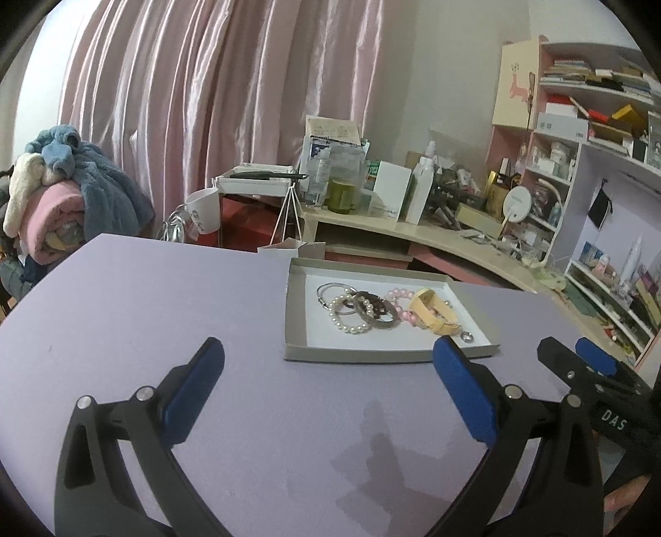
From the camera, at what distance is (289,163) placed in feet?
3.213

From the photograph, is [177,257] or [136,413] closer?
[136,413]

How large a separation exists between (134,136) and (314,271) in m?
1.093

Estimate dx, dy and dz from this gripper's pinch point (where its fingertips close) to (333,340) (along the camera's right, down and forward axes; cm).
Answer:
(0.5, 4.9, 16.5)

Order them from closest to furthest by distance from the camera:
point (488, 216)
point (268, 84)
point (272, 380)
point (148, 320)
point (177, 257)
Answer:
point (272, 380)
point (148, 320)
point (177, 257)
point (268, 84)
point (488, 216)

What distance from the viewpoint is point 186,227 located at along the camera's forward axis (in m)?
0.760

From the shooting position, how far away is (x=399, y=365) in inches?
10.84

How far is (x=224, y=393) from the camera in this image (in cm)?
20.4

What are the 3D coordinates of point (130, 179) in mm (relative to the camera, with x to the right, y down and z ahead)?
(-875, -398, 805)

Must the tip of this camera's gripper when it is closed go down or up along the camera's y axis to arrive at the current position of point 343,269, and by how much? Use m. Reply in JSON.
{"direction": "up", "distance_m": 0.036}

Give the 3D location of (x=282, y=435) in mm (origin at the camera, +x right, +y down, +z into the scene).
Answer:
(-40, 141, 181)

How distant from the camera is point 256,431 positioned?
0.179 metres

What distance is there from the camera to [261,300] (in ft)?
1.100

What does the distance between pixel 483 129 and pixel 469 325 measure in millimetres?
1166

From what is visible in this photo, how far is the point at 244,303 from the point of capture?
32.3cm

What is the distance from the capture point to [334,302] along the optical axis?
34.6 centimetres

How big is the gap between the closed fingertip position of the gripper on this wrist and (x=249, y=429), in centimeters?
13.2

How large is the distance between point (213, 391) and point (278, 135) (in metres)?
0.949

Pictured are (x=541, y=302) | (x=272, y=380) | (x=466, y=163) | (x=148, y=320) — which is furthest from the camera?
(x=466, y=163)

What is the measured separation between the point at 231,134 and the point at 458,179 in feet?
3.293

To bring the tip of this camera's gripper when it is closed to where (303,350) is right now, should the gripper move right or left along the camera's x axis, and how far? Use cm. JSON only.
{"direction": "left", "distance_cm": 2.6}

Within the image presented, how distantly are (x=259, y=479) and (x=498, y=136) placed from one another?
153.2 centimetres

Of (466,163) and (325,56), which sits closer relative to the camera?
(325,56)

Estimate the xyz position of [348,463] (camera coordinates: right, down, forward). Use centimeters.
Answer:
(1.6, 16.1, 16.6)

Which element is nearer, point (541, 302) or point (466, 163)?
point (541, 302)

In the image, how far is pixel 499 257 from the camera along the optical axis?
0.766m

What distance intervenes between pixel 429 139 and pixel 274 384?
117.4 cm
